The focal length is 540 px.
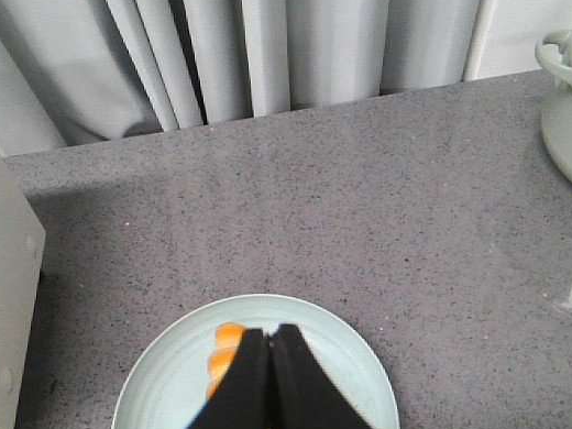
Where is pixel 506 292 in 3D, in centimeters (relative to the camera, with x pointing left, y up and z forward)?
(-19.0, -6.7, 47.1)

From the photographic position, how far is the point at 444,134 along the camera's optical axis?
611 millimetres

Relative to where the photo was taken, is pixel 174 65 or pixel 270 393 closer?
pixel 270 393

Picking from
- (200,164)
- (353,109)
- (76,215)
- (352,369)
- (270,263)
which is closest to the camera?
(352,369)

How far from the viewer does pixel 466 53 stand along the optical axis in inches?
25.95

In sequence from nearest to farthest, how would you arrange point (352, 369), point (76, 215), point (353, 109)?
point (352, 369) → point (76, 215) → point (353, 109)

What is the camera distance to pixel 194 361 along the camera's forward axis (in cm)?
42.8

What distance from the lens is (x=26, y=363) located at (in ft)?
1.454

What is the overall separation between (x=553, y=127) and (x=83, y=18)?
1.585ft

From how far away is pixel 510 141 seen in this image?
59.9 centimetres

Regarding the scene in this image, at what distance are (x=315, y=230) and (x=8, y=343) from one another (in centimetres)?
28.0

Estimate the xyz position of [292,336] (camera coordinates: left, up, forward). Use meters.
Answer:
(-0.001, -0.024, 0.107)

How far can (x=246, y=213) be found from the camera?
546 mm

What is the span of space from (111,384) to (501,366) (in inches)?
12.10

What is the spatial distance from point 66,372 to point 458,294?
13.20 inches

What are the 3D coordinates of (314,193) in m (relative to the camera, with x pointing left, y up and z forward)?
(-0.029, 0.022, 0.560)

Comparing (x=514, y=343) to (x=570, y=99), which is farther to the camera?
(x=570, y=99)

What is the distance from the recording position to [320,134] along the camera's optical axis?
623 mm

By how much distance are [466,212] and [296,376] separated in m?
0.478

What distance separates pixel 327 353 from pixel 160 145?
32.4cm

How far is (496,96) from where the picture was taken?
0.652m

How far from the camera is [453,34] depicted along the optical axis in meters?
0.626

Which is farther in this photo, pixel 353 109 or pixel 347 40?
pixel 353 109
